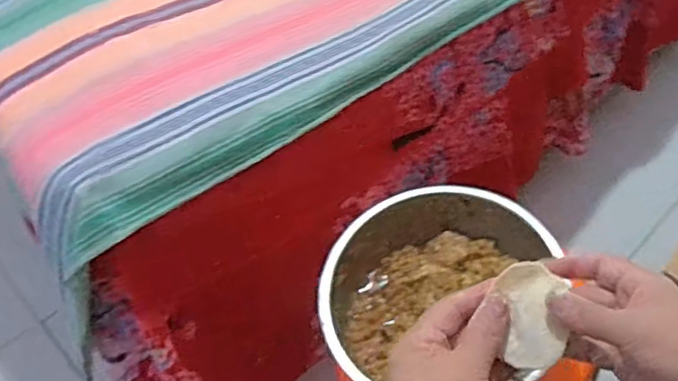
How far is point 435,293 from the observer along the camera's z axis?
2.045 feet

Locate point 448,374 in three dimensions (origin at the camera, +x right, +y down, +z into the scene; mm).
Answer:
(60, 98, 338)

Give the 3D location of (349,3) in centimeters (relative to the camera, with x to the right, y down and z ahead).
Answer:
(1.7, -22.2, 74.9)

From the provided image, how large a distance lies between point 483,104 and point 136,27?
412 mm

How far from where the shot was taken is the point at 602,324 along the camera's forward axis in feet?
1.127

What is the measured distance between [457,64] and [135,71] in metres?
0.343

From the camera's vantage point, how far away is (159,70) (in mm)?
668

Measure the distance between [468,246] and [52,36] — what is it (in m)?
0.444

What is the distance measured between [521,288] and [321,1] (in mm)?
465

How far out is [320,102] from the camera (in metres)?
0.640

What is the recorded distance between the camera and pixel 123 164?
22.90 inches

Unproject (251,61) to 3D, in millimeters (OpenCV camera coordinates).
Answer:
(-88, -140, 706)

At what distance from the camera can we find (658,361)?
32.1 centimetres

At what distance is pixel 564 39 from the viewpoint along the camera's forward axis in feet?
2.791

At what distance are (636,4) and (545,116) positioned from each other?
0.801ft

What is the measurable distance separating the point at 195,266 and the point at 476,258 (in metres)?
0.275

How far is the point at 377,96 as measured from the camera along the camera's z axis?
689 mm

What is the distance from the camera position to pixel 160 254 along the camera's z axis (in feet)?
2.033
